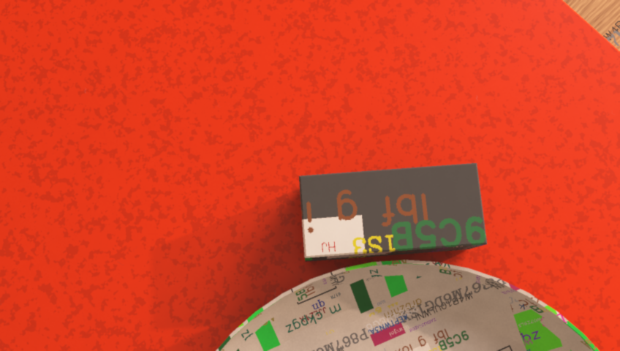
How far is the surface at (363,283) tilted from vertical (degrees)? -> 50°
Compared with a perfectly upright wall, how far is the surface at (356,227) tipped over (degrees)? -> 90°
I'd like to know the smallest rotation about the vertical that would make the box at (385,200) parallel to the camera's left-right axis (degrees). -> 4°
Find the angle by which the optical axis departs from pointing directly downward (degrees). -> 11°
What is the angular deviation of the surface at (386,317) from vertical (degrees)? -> 90°
